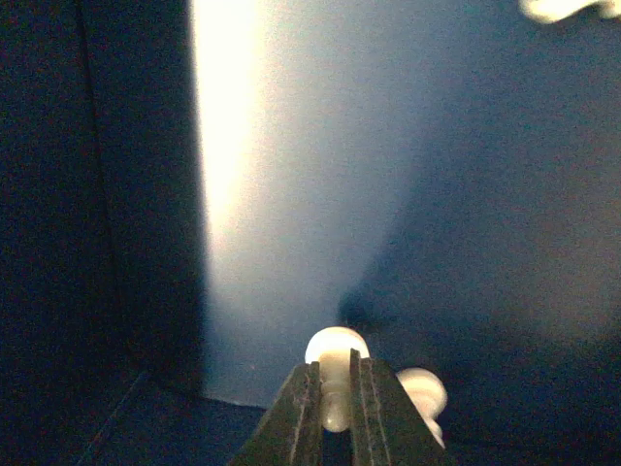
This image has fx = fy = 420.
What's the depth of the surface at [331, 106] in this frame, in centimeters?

It's roughly 9.5cm from the lens.

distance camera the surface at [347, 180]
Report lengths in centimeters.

10.1cm from the camera.

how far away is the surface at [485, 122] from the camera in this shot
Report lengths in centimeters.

The camera is 9.1cm from the surface at [485, 122].

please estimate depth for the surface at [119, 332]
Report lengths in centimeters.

12.5cm or so.

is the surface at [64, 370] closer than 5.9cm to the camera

no

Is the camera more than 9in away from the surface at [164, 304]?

no

